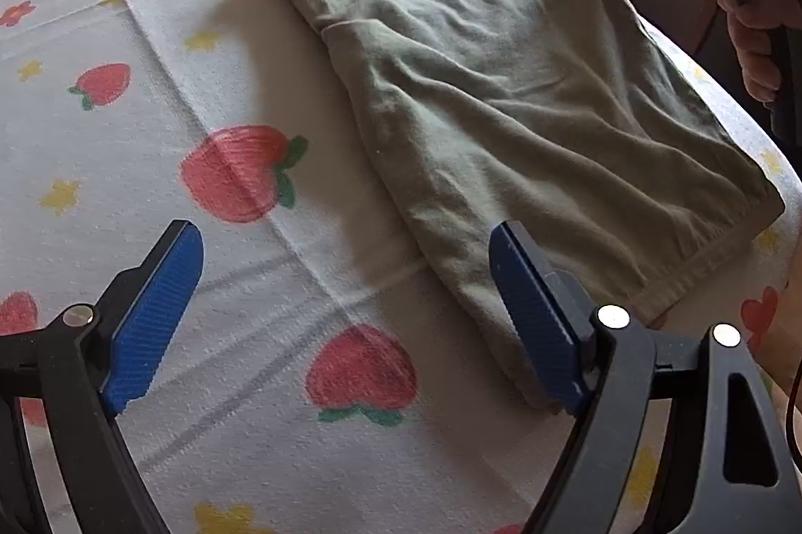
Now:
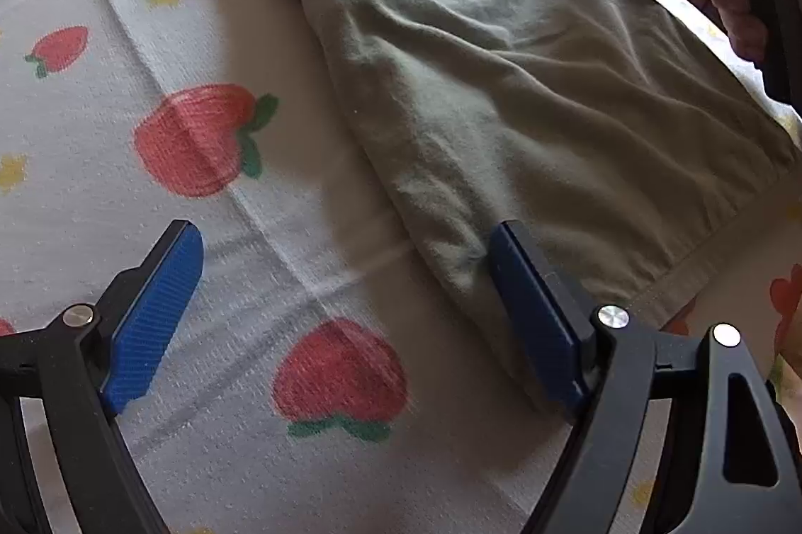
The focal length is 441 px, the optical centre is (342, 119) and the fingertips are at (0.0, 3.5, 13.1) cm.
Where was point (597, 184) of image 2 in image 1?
[580, 216]
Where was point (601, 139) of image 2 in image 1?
[585, 178]
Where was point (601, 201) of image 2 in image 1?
[583, 230]
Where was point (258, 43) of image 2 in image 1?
[289, 89]
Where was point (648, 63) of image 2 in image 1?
[635, 107]
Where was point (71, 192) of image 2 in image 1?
[123, 215]
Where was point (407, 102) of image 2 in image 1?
[421, 144]
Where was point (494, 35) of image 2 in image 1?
[497, 86]
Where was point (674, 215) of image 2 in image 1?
[649, 243]
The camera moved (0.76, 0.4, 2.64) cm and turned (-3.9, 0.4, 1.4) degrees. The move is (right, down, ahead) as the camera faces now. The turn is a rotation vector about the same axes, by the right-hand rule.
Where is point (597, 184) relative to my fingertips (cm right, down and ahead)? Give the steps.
In image 1: (580, 216)
Lens distortion: significant, but it mostly cancels in the depth
Without the rotation = (580, 216) rotated by (3.9, -0.4, -1.4) degrees = (575, 179)
Shift in x = 575 - 597 = -22 px
Pixels from centre = 575 - 342 = 233 px
Depth = (focal length * move right - pixels from centre * move ahead) / shift = (441 * 0.76 - 233 * 2.64) / (-22) = (335.16 - 615.12) / (-22) = -279.96 / (-22) = 12.7 cm
Right of the camera ~ 8.4 cm
Down from the camera ~ 2.1 cm
Offset = (right, down, depth) - fingertips = (8.4, 2.1, 12.7) - (0.0, 3.5, 13.1) = (8.4, -1.4, -0.4) cm
Between the fingers? no
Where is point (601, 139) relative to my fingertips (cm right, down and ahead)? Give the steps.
In image 1: (585, 178)
Lens distortion: significant, but it mostly cancels in the depth
Without the rotation = (585, 178) rotated by (3.9, -0.4, -1.4) degrees = (580, 142)
Shift in x = 580 - 601 = -21 px
Pixels from centre = 580 - 342 = 238 px
Depth = (focal length * move right - pixels from centre * move ahead) / shift = (441 * 0.76 - 238 * 2.64) / (-21) = (335.16 - 628.32) / (-21) = -293.16 / (-21) = 14.0 cm
Right of the camera ~ 9.4 cm
Down from the camera ~ 0.7 cm
Offset = (right, down, depth) - fingertips = (9.4, 0.7, 14.0) - (0.0, 3.5, 13.1) = (9.4, -2.8, 0.9) cm
Between the fingers? no
